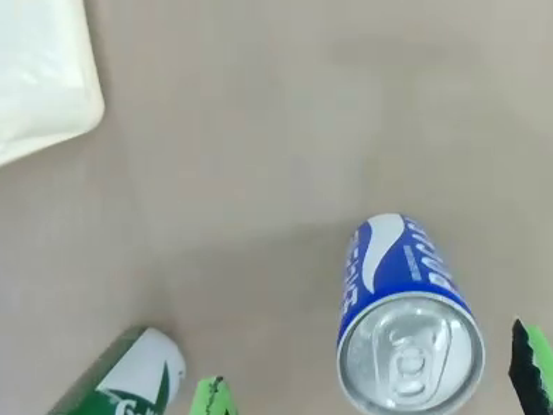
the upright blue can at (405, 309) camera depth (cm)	16.4
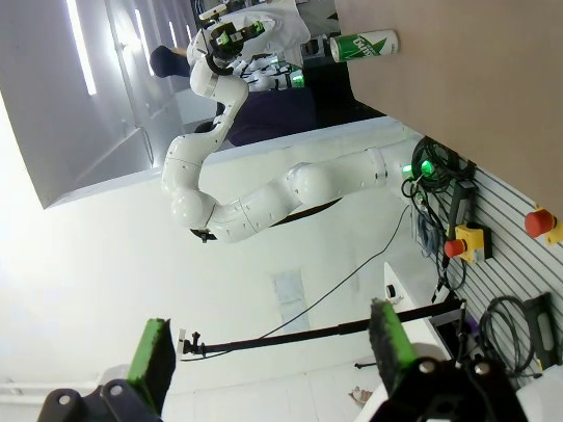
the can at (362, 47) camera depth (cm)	66.2
